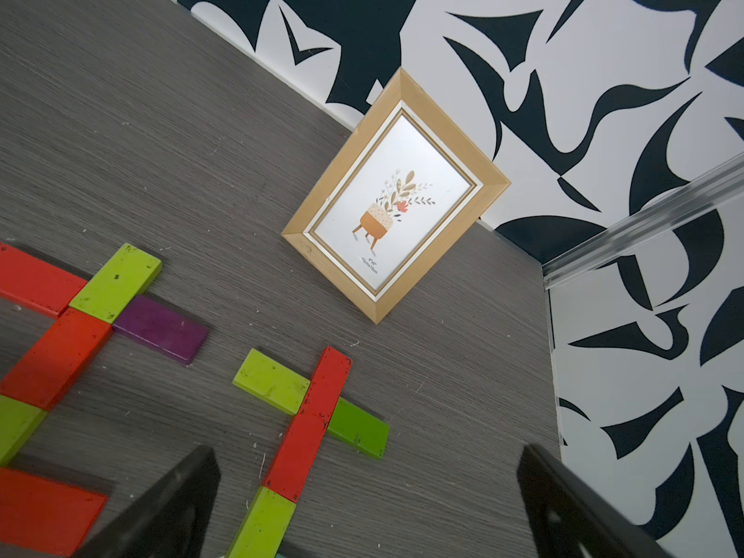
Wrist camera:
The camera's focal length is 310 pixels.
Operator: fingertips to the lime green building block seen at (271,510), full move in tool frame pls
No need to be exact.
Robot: 8 cm left, 16 cm down and 7 cm forward.
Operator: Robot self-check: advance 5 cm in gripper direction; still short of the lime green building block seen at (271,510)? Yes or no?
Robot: Yes.
